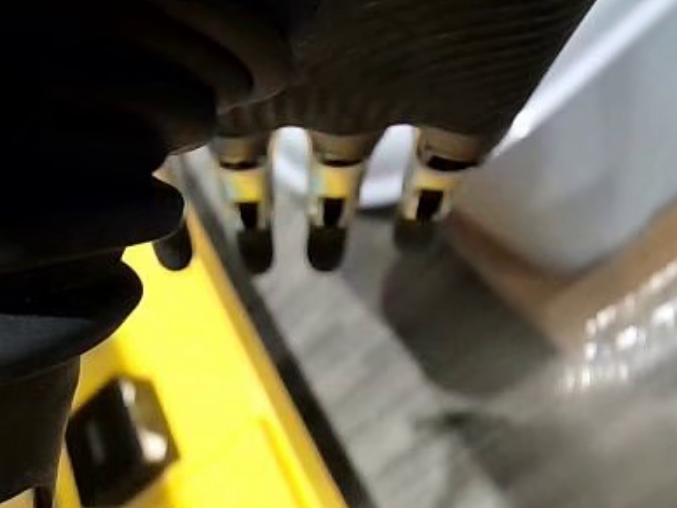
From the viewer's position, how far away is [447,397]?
588 mm

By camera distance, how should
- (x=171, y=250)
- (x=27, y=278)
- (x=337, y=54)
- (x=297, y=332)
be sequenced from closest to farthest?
(x=27, y=278), (x=337, y=54), (x=171, y=250), (x=297, y=332)

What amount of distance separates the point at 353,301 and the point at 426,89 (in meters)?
0.58

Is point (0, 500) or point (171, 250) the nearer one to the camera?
point (0, 500)

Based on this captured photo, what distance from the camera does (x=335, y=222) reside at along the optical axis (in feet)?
0.54

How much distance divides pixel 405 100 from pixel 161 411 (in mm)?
475

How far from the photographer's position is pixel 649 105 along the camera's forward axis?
0.28m

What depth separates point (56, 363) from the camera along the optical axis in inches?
2.24

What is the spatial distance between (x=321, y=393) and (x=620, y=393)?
312 mm

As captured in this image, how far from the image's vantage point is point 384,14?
0.07m

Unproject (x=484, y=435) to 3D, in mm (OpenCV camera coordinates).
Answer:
(155, 193, 562)

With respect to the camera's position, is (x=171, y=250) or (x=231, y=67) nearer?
(x=231, y=67)

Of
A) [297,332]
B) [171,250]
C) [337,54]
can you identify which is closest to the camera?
[337,54]

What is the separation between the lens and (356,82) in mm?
88

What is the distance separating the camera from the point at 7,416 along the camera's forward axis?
2.19 inches

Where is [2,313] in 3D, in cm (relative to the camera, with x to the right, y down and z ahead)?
(-3.5, 0.6, 5.1)

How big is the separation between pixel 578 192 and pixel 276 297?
1.517 ft

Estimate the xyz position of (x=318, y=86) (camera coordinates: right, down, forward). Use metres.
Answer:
(-0.003, -0.026, 0.087)

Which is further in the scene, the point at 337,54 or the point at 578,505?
the point at 578,505

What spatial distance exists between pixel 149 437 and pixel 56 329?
0.46 m

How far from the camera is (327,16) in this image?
7.0cm

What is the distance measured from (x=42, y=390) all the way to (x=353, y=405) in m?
0.60

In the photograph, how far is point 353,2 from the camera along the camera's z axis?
0.07 meters
